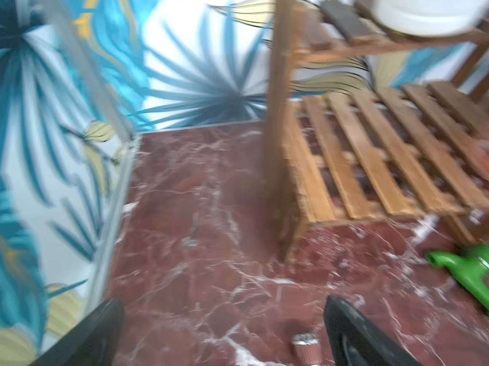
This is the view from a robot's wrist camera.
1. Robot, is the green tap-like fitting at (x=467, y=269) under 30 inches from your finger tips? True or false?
True.
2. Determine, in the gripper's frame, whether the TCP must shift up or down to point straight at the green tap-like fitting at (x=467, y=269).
Down.
